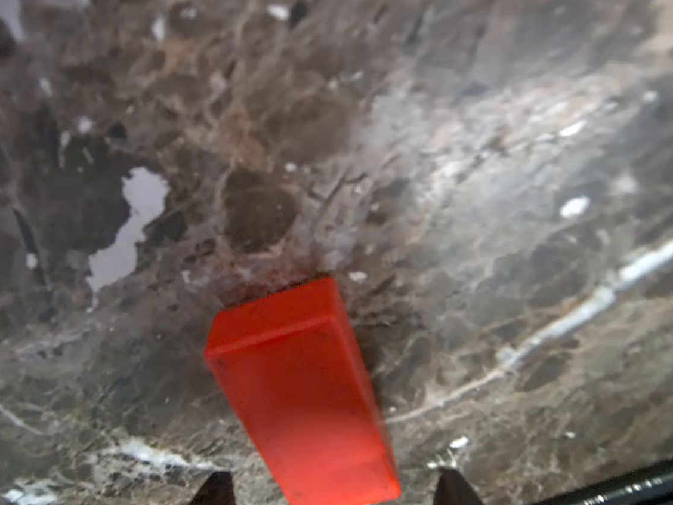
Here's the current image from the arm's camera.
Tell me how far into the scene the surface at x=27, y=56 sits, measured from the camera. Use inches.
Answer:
About 2.7 in.
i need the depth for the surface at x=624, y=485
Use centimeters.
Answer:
About 13.4 cm.
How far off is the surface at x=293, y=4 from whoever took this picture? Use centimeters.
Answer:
Estimated at 6.9 cm.
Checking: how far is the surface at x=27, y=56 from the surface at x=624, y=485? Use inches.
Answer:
It comes to 7.7 in.
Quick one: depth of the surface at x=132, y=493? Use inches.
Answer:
Approximately 4.8 in.
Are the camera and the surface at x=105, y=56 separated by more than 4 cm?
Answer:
Yes.
